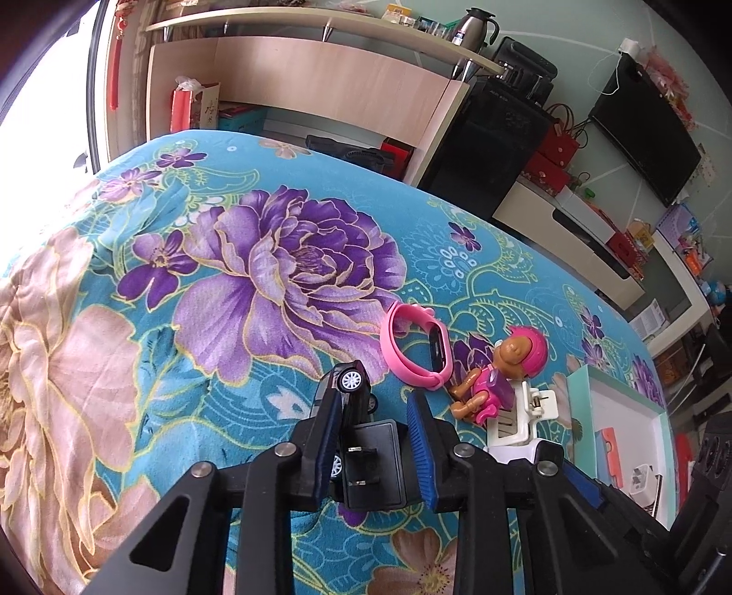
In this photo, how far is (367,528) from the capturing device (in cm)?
12.0

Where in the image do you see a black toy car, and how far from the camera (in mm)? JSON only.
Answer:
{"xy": [349, 389], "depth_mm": 136}

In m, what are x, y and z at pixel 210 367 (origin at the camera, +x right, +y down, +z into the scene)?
(-0.093, 0.026, 0.142)

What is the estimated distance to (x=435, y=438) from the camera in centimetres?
8.5

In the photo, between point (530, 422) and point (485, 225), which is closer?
point (530, 422)

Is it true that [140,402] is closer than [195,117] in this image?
Yes

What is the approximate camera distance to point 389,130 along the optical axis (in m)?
1.091

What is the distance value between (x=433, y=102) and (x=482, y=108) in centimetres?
25.9

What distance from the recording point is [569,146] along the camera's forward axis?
94.3 centimetres

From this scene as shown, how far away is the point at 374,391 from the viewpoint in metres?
0.171

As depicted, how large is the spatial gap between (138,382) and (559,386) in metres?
0.348

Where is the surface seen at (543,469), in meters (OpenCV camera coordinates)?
(0.051, 0.044, 0.064)

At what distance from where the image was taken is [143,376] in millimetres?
121

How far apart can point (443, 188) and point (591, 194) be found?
1047 millimetres

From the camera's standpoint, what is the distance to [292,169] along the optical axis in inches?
11.31

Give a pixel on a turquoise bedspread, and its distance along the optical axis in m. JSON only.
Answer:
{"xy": [256, 275], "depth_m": 0.189}

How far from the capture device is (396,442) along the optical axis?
0.105 metres

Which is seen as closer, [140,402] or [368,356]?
[140,402]

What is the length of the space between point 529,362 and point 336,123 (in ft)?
5.035

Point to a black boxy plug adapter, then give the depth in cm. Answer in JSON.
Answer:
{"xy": [373, 462], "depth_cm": 10.1}
